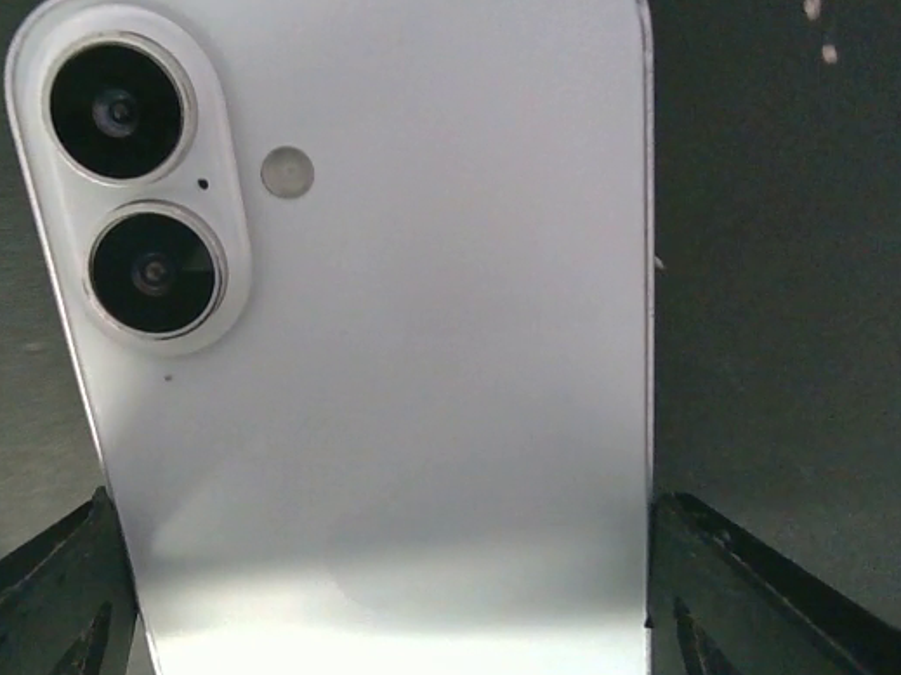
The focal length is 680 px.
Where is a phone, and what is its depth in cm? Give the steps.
Pixel: (339, 186)
Edges: (65, 322), (650, 317)
Size in the image = √((650 - 65)² + (322 - 317)²) = 585 px
Real size ≈ 7.0 cm
Depth = focal length · real size / size in the image = 680 · 7.0 / 585 = 8.1 cm
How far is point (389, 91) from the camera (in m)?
0.07
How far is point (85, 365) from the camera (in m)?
0.08
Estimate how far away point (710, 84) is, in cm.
9.3
